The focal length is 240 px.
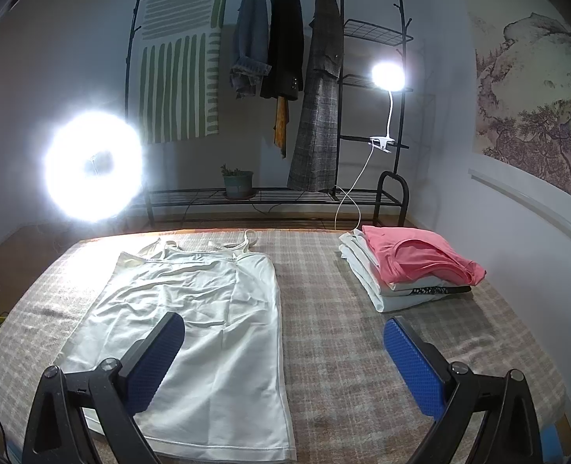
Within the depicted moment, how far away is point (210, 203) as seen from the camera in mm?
1121

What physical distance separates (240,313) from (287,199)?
2.987 ft

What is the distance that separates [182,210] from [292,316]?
4.656ft

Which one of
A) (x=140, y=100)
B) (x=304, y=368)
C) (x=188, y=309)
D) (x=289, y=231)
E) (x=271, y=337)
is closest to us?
(x=304, y=368)

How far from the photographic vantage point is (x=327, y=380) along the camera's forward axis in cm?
25.3

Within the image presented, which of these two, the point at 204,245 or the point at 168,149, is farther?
the point at 168,149

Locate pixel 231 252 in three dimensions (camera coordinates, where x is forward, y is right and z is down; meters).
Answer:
(0.529, -0.121, 0.046)

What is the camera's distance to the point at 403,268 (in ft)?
1.177

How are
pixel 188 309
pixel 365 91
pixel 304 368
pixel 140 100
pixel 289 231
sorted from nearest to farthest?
1. pixel 304 368
2. pixel 188 309
3. pixel 289 231
4. pixel 140 100
5. pixel 365 91

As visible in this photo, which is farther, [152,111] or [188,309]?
[152,111]

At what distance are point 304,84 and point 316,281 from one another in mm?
771

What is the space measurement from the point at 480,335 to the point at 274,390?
0.365 metres

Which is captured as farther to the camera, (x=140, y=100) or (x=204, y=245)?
(x=140, y=100)

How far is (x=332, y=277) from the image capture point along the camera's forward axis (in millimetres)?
453

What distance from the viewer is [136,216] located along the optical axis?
145.0cm

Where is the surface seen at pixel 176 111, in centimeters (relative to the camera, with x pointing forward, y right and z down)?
(96.5, -51.2, -58.0)

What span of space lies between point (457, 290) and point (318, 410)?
0.355 meters

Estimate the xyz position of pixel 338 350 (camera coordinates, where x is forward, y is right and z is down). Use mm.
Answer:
(297, 73, 161)

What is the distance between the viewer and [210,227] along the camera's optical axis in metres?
1.362

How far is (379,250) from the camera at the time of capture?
40.1 centimetres

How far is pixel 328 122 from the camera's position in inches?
36.24

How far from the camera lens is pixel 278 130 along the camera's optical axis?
1.015 m

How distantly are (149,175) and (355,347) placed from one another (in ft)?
5.500
